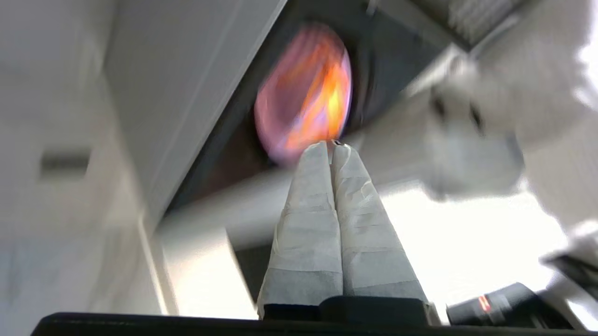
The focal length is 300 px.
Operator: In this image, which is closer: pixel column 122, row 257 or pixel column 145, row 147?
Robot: Pixel column 145, row 147
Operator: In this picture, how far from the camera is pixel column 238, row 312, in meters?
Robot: 0.788 m
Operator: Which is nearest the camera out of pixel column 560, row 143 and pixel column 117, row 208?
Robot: Pixel column 560, row 143
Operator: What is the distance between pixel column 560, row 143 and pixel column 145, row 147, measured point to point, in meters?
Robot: 0.504 m
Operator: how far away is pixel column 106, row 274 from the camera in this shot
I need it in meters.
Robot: 1.002 m
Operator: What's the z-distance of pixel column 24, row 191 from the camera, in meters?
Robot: 0.778 m
